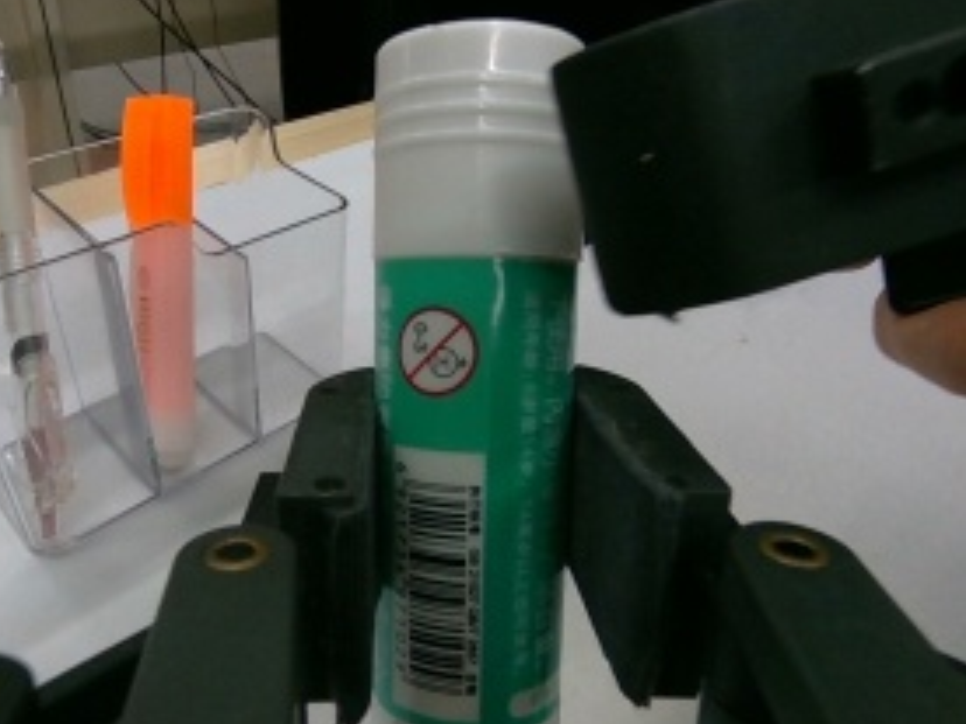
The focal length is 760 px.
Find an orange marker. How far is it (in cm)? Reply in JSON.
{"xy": [162, 274], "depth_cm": 21.4}
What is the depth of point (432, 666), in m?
0.084
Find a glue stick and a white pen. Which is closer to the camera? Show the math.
Glue stick: pixel (474, 396), depth ≈ 8.0 cm
White pen: pixel (22, 274), depth ≈ 18.6 cm
Comparison: 8.0 < 18.6
Answer: glue stick
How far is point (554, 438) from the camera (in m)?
0.084
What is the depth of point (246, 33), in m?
1.690
